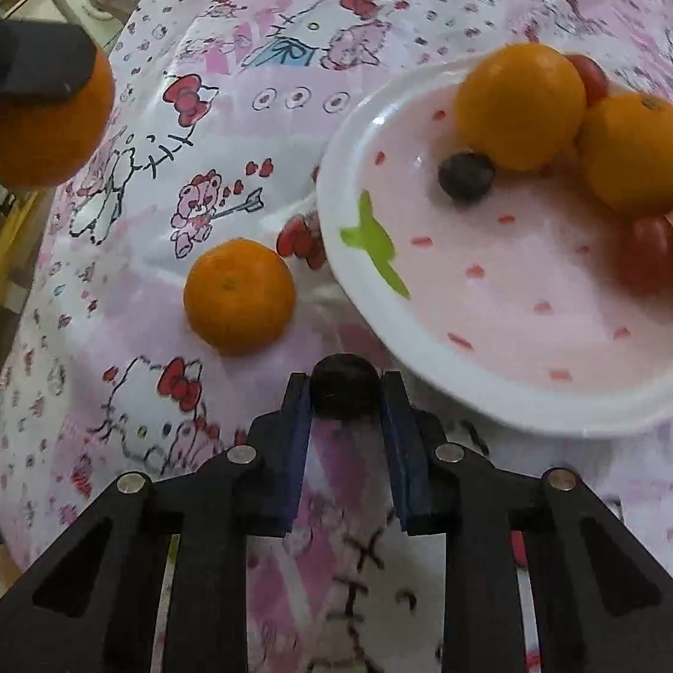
- Seen from the camera, in which direction would pushing the loose mandarin located at (x=238, y=296) sideways never bring it nearer to the small dark grape located at (x=345, y=385): left or right?
= left
- Counting the small dark grape located at (x=345, y=385) and the loose mandarin located at (x=238, y=296), how many lie further right in the image than the loose mandarin located at (x=238, y=296): one or none?
= one
